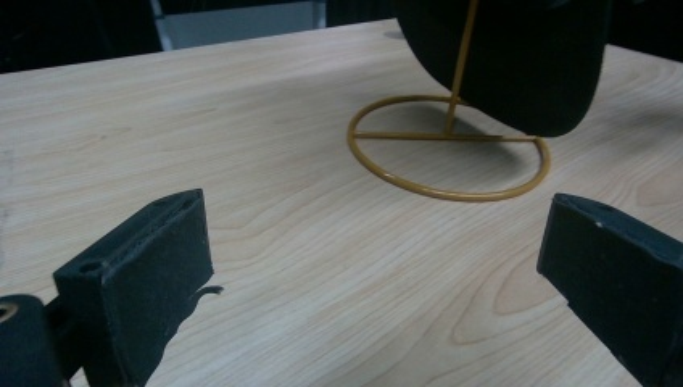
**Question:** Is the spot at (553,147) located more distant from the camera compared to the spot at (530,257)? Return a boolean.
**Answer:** true

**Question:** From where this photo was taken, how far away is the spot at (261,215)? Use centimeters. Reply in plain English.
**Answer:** Seen from the camera, the spot at (261,215) lies at a depth of 21.5 cm.

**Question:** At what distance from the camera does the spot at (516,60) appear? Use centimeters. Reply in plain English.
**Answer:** The spot at (516,60) sits 21.6 cm from the camera.

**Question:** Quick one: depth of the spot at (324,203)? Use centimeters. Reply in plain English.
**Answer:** The spot at (324,203) sits 22.4 cm from the camera.

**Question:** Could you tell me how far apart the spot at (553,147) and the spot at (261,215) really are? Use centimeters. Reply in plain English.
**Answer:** Straight-line distance, the spot at (553,147) to the spot at (261,215): 23.9 cm.

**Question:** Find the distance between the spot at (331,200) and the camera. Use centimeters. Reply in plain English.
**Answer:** Measured from the camera, the spot at (331,200) is 22.7 cm away.

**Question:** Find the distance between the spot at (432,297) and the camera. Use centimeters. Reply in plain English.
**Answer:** The depth of the spot at (432,297) is 17.1 cm.

